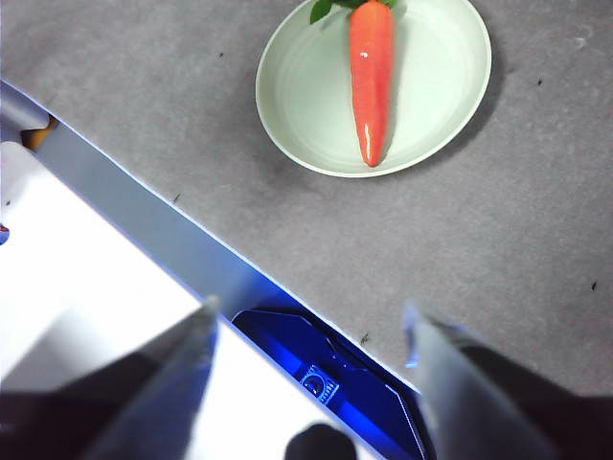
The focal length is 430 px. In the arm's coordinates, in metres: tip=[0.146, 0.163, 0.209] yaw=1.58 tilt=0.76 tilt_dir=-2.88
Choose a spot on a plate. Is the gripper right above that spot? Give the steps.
Plate: pixel (431, 86)
Going straight down, the gripper lands at: (375, 358)
Offset right in the image ~ 0.058 m
Offset up in the image ~ 0.219 m
Image right, in the arm's axes = (cos(yaw), sin(yaw)) = (cos(1.58), sin(1.58)) = (-0.009, 1.000)
Image up, in the arm's axes = (-sin(yaw), cos(yaw)) = (-1.000, -0.009)
Move = offset right * image right + offset up * image up = 0.058 * (-0.009, 1.000) + 0.219 * (-1.000, -0.009) = (-0.220, 0.056) m
Goal = tip + move = (0.146, 0.163) + (-0.220, 0.056) = (-0.074, 0.219) m
Length of the move = sqrt((-0.220)**2 + 0.056**2) = 0.227 m
Lined up (within 0.02 m)? 0.227 >= 0.02, so no
